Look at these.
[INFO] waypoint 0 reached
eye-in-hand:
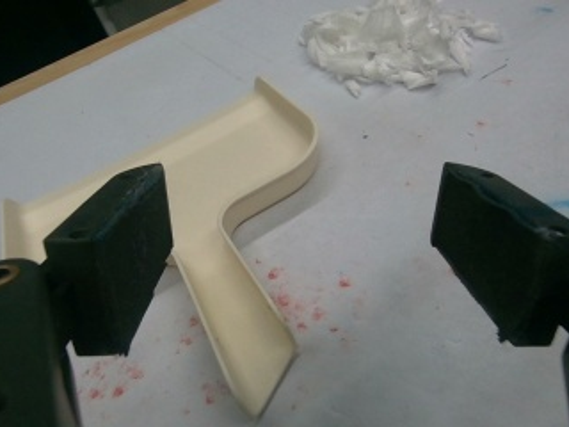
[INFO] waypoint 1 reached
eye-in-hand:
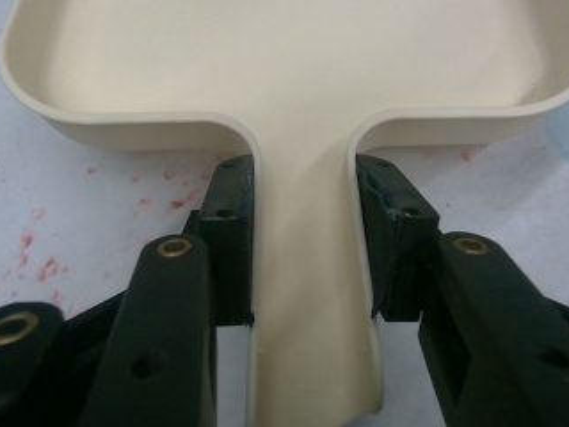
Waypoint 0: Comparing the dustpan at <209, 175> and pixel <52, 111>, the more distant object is pixel <52, 111>.
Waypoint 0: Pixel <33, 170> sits 26.8 cm from the camera.
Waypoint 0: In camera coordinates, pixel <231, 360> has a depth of 15.5 cm.
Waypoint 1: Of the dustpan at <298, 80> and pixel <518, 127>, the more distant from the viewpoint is the dustpan at <298, 80>.
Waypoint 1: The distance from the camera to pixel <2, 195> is 14.3 cm.
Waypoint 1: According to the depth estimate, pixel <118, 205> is 13.9 cm from the camera.
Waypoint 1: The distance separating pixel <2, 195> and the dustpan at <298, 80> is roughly 11.8 cm.
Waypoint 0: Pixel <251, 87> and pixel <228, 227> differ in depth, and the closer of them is pixel <228, 227>.
